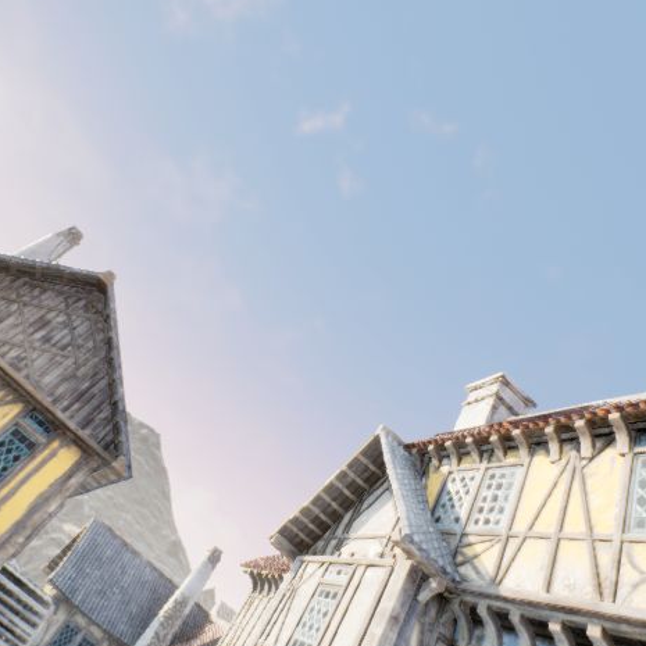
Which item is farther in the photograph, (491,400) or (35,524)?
(491,400)

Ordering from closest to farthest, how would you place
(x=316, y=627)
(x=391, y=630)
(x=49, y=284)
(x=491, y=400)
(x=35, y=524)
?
(x=391, y=630)
(x=316, y=627)
(x=35, y=524)
(x=49, y=284)
(x=491, y=400)

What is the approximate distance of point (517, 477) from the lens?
25.9 feet

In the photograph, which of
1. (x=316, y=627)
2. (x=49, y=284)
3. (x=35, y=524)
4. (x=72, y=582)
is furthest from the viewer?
(x=72, y=582)

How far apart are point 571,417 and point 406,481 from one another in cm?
313

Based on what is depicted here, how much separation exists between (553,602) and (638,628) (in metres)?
0.87

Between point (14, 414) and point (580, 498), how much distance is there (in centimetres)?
1055

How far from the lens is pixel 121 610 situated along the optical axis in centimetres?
1754

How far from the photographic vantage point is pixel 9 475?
829cm

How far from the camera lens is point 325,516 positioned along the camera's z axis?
34.3 ft

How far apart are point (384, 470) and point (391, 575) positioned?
3399 mm

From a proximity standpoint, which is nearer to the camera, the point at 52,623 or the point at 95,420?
the point at 95,420

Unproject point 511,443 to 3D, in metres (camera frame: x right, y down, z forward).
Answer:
(3.50, 2.32, 8.58)

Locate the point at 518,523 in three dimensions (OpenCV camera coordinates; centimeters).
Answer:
(304, 317, 708)

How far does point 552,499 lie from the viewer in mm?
7034

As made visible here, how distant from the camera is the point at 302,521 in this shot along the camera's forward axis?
10425 mm

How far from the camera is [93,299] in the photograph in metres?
10.3

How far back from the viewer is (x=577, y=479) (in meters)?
7.03

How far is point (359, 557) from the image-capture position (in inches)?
321

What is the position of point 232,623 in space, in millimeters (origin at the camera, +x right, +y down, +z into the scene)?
(-2729, 9065, 12505)

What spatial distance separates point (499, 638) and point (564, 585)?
53.2 inches

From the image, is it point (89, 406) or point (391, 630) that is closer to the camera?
point (391, 630)

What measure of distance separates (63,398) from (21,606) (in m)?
5.57
